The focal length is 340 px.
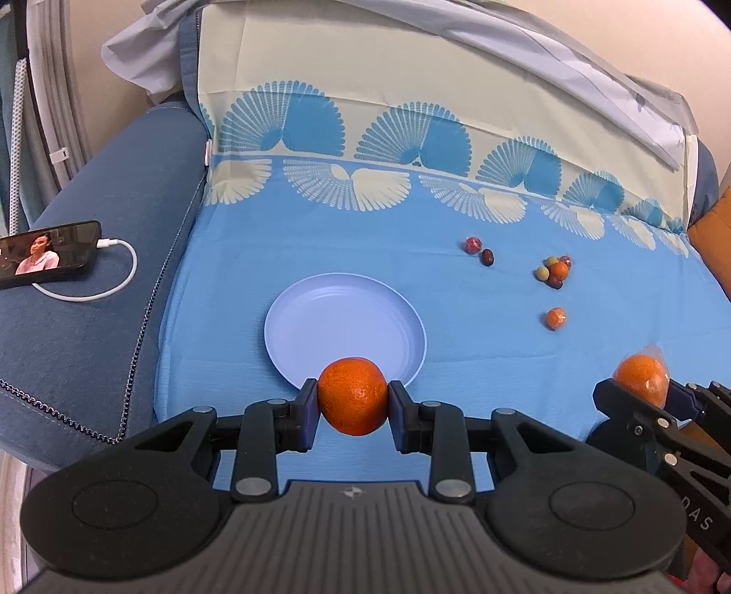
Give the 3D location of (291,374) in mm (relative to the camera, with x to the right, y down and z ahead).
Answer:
(-74, 80, 381)

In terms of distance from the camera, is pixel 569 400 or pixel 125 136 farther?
pixel 125 136

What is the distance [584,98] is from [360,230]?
707 millimetres

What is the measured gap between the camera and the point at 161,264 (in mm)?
413

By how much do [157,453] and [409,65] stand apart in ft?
2.478

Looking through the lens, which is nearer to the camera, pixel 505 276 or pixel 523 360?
pixel 523 360

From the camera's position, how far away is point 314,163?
26.93 inches

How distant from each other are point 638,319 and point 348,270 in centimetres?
62.3

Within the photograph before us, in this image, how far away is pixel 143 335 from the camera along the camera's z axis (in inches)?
13.45

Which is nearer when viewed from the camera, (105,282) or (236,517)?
(236,517)

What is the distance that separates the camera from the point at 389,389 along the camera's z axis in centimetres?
13.7

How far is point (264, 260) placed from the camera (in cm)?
51.1

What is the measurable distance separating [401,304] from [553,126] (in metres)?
0.671

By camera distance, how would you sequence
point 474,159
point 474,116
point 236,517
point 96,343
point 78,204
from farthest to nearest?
point 474,159 > point 474,116 > point 78,204 > point 96,343 > point 236,517

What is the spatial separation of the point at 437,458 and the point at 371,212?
0.599 meters

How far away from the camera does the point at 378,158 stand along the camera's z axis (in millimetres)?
704

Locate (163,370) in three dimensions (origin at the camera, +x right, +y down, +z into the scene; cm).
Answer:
(-21.5, 7.4, 33.2)

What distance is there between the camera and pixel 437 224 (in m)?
0.635

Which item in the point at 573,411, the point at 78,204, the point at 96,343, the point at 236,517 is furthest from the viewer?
the point at 573,411

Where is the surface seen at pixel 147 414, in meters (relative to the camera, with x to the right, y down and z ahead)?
(-0.220, 0.115, 0.296)

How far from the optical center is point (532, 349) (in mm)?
463

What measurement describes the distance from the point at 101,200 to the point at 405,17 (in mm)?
633

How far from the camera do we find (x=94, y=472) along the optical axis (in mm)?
51
